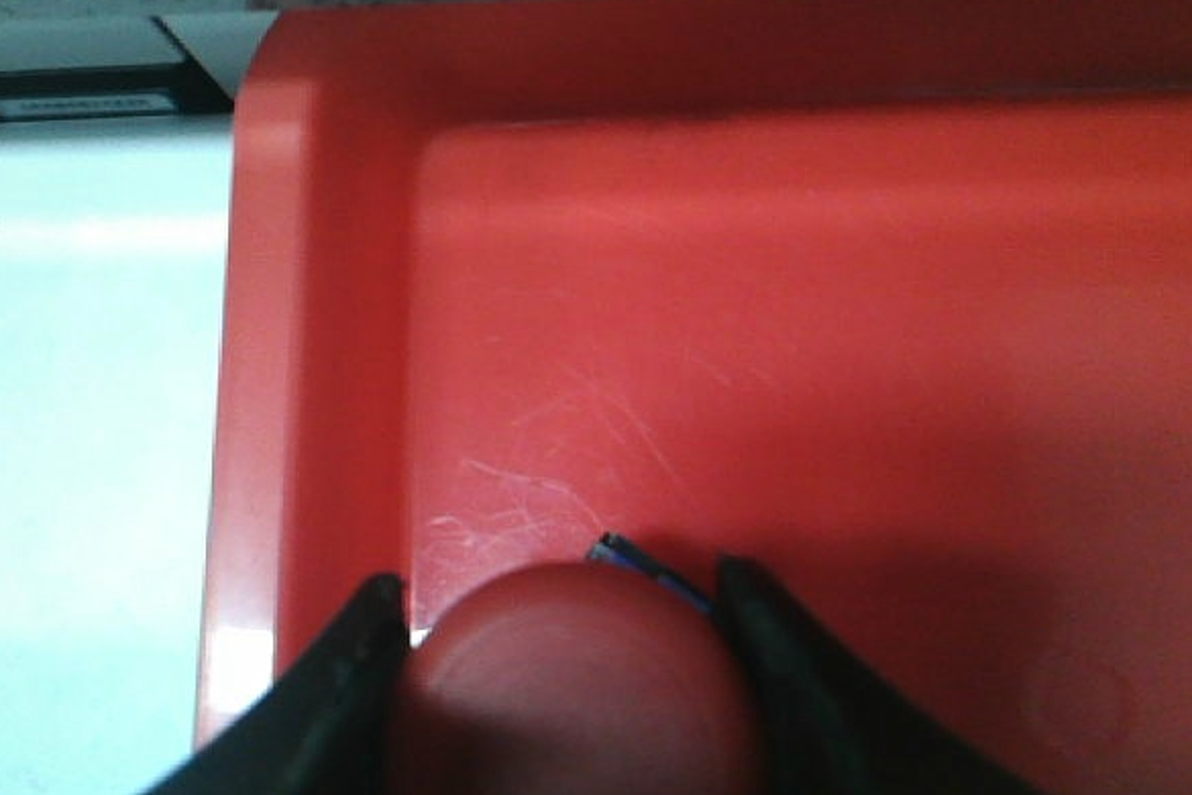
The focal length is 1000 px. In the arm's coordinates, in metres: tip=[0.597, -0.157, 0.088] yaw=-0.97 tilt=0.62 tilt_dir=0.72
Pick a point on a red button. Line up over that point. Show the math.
Red button: at (581, 724)
Spot straight below the gripper: (579, 647)
Error right in the image ≈ 0.003 m
Error up in the image ≈ -0.007 m
Image right, in the arm's axes = (cos(yaw), sin(yaw)) = (cos(-0.97), sin(-0.97)) = (0.565, -0.825)
Image up, in the arm's axes = (-sin(yaw), cos(yaw)) = (0.825, 0.565)
Move = error right * image right + error up * image up = 0.003 * (0.565, -0.825) + (-0.007) * (0.825, 0.565) = (-0.004, -0.006) m
New position = tip + move = (0.597, -0.157) + (-0.004, -0.006) = (0.593, -0.163) m
Distance to move = sqrt((-0.004)^2 + (-0.006)^2) = 0.007 m
Lined up to begin with (within 0.02 m)? 0.007 < 0.02, so yes
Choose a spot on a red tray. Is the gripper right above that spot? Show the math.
Red tray: at (885, 294)
Spot straight below the gripper: (579, 647)
Error right in the image ≈ 0.053 m
Error up in the image ≈ 0.061 m
Image right, in the arm's axes = (cos(yaw), sin(yaw)) = (cos(-0.97), sin(-0.97)) = (0.565, -0.825)
Image up, in the arm's axes = (-sin(yaw), cos(yaw)) = (0.825, 0.565)
Move = error right * image right + error up * image up = 0.053 * (0.565, -0.825) + 0.061 * (0.825, 0.565) = (0.080, -0.009) m
New position = tip + move = (0.597, -0.157) + (0.080, -0.009) = (0.677, -0.166) m
Distance to move = sqrt(0.080^2 + (-0.009)^2) = 0.081 m
Lined up (within 0.02 m)? 0.081 >= 0.02, so no
